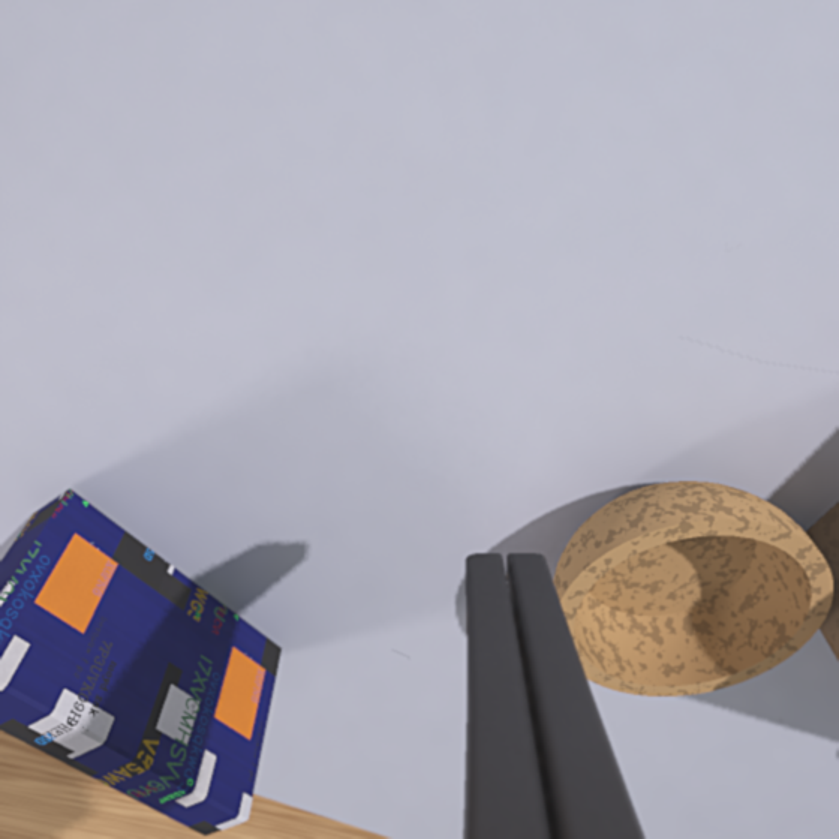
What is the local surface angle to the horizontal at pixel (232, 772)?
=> About 90 deg.
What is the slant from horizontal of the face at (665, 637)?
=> About 67 deg.
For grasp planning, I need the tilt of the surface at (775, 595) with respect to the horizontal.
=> About 75 deg.
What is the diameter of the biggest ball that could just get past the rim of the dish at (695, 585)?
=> About 5.6 centimeters.
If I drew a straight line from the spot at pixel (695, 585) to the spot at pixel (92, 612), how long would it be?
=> About 15.6 centimeters.
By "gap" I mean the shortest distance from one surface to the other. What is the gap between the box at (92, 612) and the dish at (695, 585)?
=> About 8.5 centimeters.
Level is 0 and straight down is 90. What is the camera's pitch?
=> About 55 deg.
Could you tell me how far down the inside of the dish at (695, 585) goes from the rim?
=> About 1.9 centimeters.
